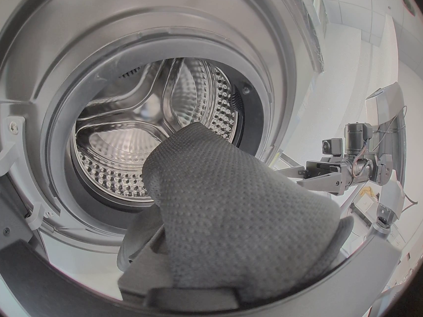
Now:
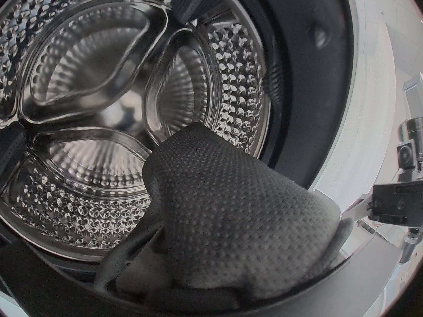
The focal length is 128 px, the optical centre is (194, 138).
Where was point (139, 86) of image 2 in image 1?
[157, 88]
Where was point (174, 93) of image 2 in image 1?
[180, 93]
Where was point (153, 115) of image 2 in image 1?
[168, 110]
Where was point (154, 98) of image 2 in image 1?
[168, 98]
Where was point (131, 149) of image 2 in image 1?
[151, 134]
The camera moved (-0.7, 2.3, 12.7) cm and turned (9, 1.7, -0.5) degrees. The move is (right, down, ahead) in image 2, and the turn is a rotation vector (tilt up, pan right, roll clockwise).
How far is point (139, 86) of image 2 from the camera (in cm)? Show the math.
In image 1: (157, 88)
Lens distortion: too large to triangulate
Depth: about 23.4 cm
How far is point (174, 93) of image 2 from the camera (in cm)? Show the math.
In image 1: (180, 93)
Lens distortion: small
With the camera's turn undone = (180, 93) rotated by (-9, -1.7, 0.5) degrees = (177, 114)
Parallax in y = 114 - 93 = 21 px
Pixels from centre = 114 - 138 = -24 px
Depth = (focal length * move down - pixels from centre * move ahead) / parallax = (128 * 2.3 - (-24) * 12.7) / 21 = (294.4 - (-304.8)) / 21 = 599.2 / 21 = 28.5 cm
